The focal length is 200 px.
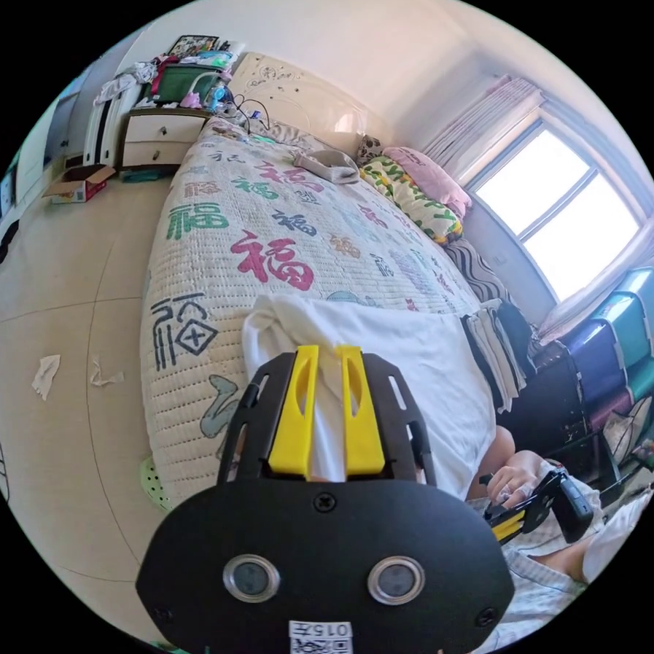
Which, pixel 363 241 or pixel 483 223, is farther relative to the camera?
pixel 483 223

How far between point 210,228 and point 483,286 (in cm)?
186.0

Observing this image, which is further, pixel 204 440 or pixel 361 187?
pixel 361 187

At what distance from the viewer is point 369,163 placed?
1.59 metres

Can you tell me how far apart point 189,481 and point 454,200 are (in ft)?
7.37

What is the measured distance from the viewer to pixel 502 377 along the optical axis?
0.53m

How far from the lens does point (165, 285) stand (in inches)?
7.87

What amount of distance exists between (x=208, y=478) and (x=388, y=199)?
186.5 centimetres

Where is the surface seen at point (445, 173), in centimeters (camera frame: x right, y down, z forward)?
(111.9, -149.0, 144.0)

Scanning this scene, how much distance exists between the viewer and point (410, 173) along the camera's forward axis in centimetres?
151.8

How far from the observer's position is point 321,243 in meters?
0.41

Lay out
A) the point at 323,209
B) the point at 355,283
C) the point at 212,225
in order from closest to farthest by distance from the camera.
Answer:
the point at 212,225 → the point at 355,283 → the point at 323,209

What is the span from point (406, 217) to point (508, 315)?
113.2cm

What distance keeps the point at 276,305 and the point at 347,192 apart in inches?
33.38

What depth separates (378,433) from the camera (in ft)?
0.22

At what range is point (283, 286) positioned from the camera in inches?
11.13

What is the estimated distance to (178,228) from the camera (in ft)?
0.83

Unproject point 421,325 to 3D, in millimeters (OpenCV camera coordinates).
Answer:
(217, -5, 441)

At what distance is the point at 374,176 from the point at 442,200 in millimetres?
639

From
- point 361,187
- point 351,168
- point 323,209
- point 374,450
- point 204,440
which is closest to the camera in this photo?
point 374,450

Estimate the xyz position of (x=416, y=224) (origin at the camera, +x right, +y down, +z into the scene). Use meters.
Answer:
(0.717, -0.835, 1.449)

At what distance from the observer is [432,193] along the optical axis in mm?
1454

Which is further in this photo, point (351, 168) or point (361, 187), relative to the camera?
point (361, 187)
